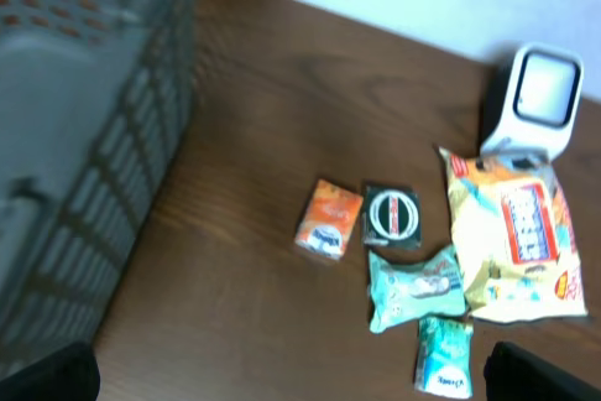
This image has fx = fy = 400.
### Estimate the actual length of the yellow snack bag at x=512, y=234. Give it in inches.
My estimate is 7.1 inches.

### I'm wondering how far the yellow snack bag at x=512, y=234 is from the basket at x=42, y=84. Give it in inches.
The distance is about 20.8 inches.

